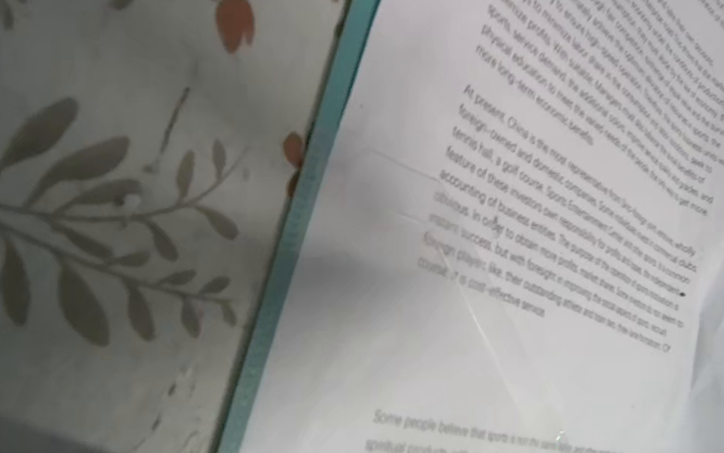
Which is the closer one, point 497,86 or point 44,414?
point 44,414

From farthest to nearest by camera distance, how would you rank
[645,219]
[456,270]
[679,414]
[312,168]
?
1. [679,414]
2. [645,219]
3. [456,270]
4. [312,168]

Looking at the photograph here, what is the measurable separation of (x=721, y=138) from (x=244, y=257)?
216 millimetres

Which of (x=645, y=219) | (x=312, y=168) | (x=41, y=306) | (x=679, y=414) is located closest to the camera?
(x=41, y=306)

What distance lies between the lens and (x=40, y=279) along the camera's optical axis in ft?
0.283

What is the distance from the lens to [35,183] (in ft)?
0.279

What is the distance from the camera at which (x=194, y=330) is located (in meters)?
0.101

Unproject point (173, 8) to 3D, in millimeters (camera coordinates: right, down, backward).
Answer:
(-34, -37, -95)

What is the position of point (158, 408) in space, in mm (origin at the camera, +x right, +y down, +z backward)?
(-38, 32, -98)

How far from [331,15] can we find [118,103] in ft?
0.157

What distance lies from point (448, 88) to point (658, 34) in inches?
4.23

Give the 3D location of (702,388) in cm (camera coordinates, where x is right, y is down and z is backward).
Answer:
(15.0, 6.6, -22.5)

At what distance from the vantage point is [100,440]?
0.093m

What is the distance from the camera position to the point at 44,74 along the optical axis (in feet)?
0.278

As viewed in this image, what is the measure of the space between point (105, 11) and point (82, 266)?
0.041 m

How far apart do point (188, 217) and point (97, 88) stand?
26mm

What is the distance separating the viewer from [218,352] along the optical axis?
0.104 m

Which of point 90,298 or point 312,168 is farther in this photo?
point 312,168

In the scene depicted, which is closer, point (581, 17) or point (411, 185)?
point (411, 185)

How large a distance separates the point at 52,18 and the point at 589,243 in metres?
0.157

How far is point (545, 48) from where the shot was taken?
0.153 m

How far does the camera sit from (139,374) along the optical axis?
96mm

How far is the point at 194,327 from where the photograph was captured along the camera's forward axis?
10.1 centimetres
